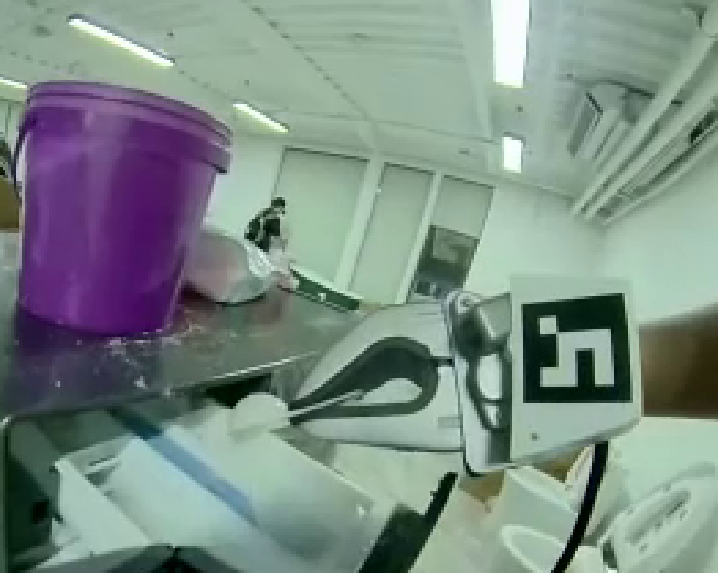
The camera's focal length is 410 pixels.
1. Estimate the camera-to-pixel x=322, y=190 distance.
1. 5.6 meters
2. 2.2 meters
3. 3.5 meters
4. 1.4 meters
1. 5.6 meters
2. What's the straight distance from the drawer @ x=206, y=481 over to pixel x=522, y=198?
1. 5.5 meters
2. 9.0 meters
1. 5.5 meters
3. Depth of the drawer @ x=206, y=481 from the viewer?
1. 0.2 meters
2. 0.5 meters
1. 0.2 meters
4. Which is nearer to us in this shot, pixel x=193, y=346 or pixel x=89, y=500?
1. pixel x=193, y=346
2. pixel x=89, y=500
2. pixel x=89, y=500
